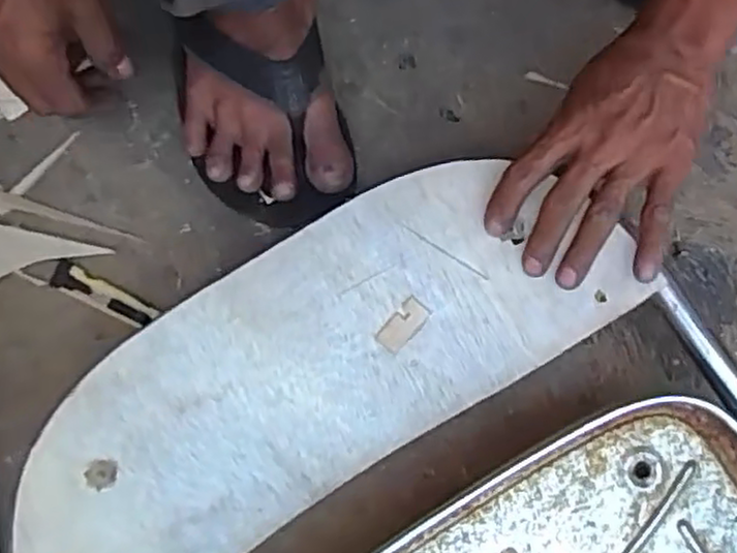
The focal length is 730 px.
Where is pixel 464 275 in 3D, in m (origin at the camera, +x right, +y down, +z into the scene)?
(0.065, -0.001, 0.478)

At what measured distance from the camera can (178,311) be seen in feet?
1.606

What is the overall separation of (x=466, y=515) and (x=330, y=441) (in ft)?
0.364

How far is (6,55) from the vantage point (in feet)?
1.509

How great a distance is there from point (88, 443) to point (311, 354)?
0.472ft

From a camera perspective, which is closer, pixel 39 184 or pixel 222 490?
pixel 222 490

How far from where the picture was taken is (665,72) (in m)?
0.405

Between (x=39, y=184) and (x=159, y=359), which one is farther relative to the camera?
(x=39, y=184)

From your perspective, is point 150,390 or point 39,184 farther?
point 39,184

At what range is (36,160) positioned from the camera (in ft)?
1.902

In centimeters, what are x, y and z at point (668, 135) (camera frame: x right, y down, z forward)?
(17.7, -8.3, 40.9)

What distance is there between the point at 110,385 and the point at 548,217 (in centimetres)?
29.2

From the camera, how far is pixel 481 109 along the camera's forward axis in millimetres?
548

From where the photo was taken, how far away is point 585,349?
510 mm

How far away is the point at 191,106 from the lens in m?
0.540

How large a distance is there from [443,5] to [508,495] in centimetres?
37.5

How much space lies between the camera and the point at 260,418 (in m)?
0.491

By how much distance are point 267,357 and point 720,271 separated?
12.96 inches

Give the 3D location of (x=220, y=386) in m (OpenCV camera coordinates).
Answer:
(-0.094, 0.070, 0.488)

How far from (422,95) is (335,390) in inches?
9.16

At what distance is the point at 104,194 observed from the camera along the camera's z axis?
569 millimetres
